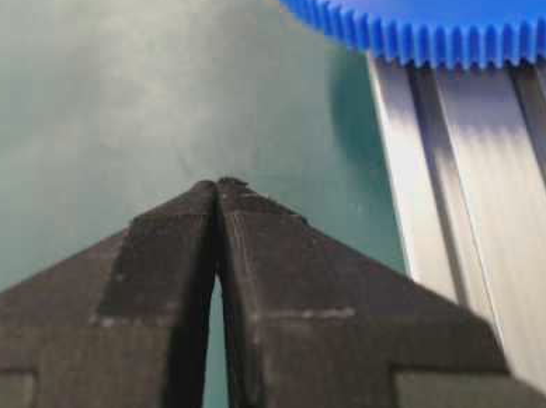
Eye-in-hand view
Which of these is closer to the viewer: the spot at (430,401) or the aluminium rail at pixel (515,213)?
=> the spot at (430,401)
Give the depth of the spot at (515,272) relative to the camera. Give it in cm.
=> roughly 25.1 centimetres
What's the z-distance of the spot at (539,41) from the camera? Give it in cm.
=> roughly 26.9 centimetres
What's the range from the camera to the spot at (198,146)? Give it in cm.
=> roughly 33.1 centimetres
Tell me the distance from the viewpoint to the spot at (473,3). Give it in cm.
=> roughly 27.0 centimetres
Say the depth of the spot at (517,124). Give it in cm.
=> roughly 28.0 centimetres
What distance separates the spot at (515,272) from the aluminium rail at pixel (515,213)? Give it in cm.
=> roughly 2.0 centimetres
